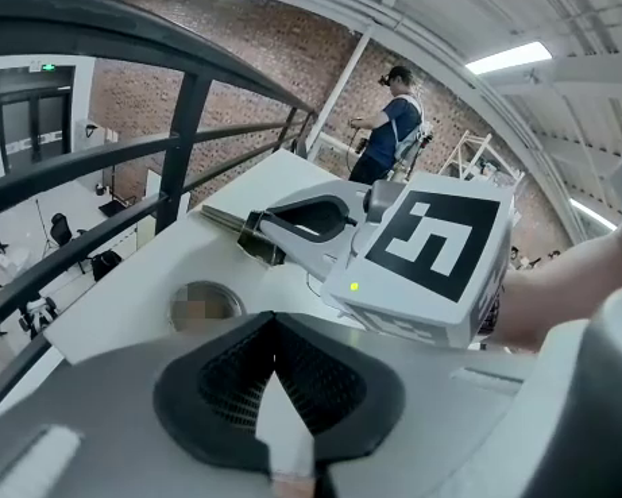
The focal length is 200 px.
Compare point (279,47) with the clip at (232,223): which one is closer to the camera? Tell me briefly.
The clip at (232,223), by the look of it.
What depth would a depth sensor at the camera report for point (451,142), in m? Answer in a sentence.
That's 2.76 m.
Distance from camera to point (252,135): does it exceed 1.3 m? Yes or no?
Yes
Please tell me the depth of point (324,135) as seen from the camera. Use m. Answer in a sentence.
It's about 2.16 m away.
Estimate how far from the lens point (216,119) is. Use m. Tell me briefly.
2.85 m from the camera.
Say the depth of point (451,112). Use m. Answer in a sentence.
Point (451,112) sits about 2.51 m away.
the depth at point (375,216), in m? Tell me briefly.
0.14 m, roughly.
